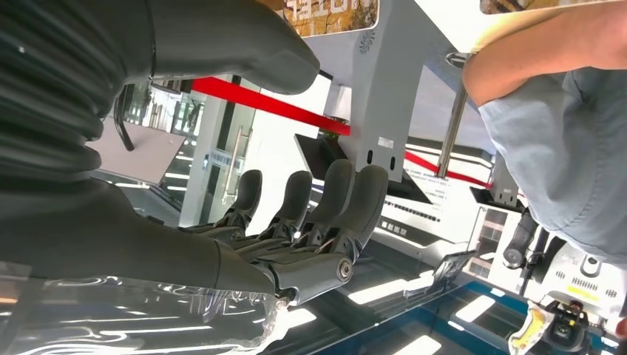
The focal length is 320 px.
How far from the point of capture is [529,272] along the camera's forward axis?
167.4 cm

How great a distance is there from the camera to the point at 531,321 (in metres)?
1.53

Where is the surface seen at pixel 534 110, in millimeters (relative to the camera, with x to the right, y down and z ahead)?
(316, -101, 449)

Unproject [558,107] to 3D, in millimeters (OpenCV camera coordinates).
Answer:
(342, -103, 437)

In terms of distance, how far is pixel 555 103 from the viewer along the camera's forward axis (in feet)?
1.44

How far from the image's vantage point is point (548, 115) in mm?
442

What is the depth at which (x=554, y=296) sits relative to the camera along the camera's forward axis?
5.044ft

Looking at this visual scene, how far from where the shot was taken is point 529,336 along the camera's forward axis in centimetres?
152.4

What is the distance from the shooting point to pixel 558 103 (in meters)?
0.44

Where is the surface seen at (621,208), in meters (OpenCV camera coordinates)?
(0.417, 0.037, 0.426)

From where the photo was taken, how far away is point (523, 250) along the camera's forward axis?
1.65 m

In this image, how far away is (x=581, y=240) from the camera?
468 mm
